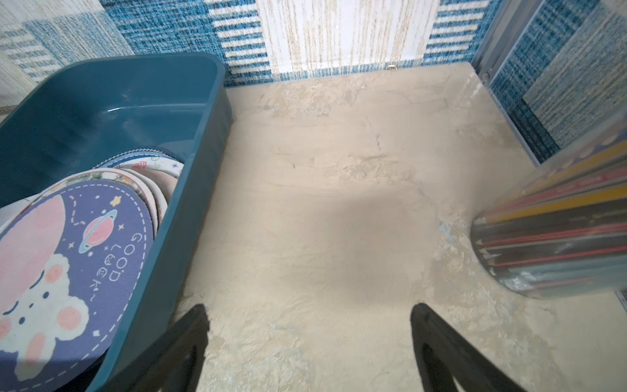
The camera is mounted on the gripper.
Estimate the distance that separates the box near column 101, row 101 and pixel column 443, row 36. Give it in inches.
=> My estimate is 21.2 inches.
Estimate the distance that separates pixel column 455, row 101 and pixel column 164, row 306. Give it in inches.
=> My estimate is 16.6 inches.
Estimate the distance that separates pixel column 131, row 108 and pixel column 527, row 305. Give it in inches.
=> My estimate is 21.4 inches.
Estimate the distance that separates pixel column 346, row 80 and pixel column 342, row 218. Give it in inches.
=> My estimate is 9.2 inches.
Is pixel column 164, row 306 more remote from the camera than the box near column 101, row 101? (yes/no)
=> No
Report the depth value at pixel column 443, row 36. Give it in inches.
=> Around 13.6 inches.
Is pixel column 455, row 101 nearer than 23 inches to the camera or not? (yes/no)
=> Yes
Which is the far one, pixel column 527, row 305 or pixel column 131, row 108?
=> I think pixel column 131, row 108.
